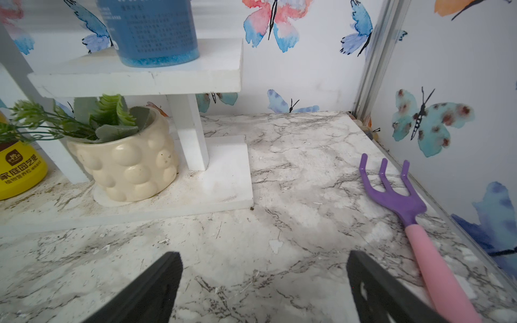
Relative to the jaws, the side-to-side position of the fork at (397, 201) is 18 cm right.
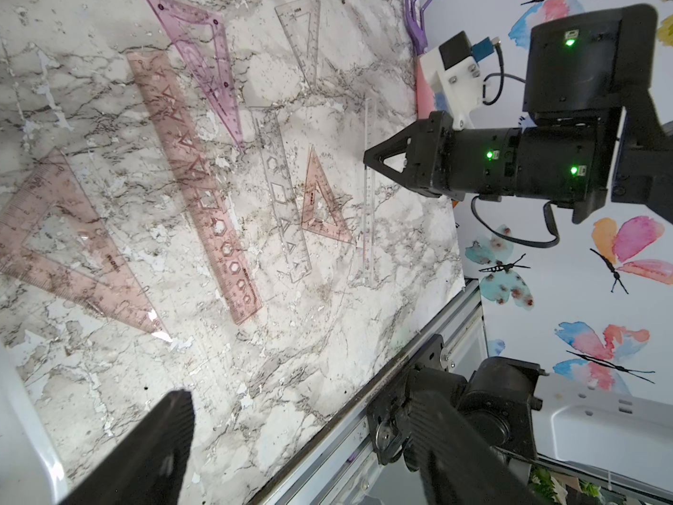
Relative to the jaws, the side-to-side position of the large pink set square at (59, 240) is 15 cm left.
